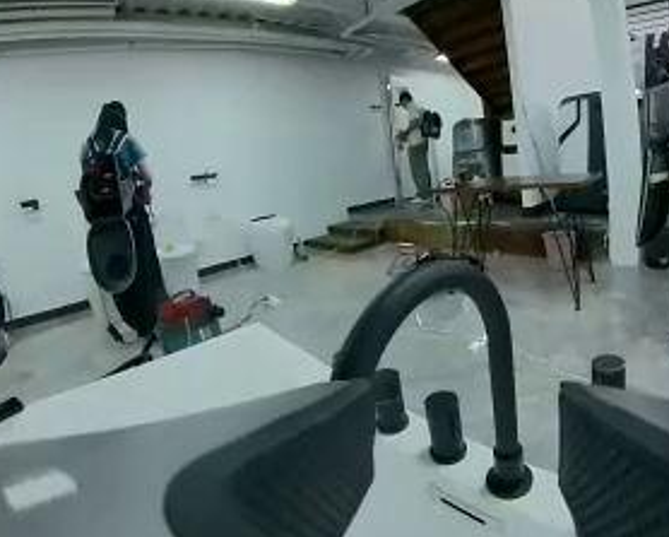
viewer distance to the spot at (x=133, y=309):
2.63 m
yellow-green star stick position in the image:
not in view
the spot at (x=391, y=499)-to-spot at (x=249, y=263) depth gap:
4.20 m
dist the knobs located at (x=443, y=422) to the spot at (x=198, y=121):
4.51 m
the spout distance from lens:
0.34 m
